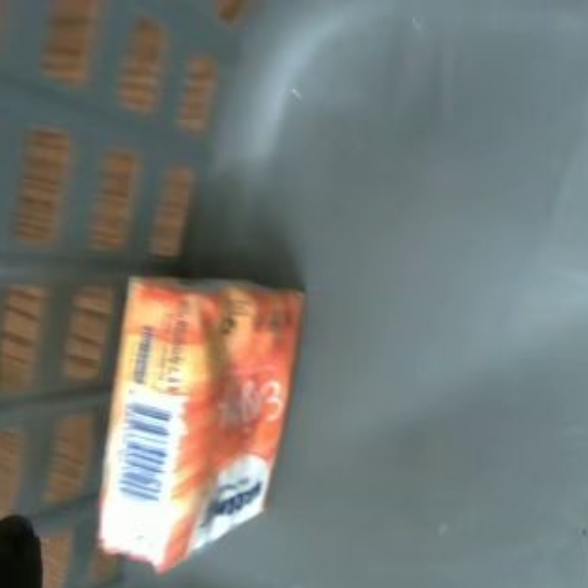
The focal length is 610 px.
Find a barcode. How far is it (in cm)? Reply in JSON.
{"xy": [148, 437], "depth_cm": 15.7}
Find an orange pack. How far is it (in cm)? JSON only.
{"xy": [210, 333], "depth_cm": 15.8}
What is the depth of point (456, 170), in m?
0.176
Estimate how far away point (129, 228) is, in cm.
16.9
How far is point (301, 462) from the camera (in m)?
0.199
